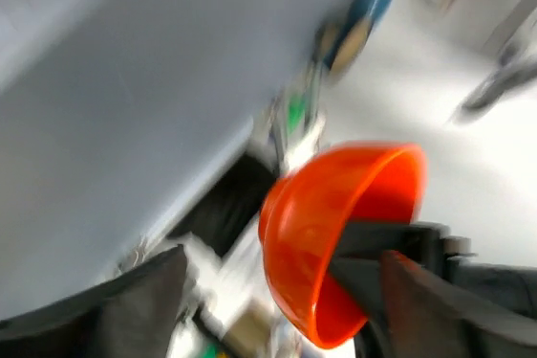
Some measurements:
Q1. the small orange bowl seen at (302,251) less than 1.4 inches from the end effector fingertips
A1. Yes

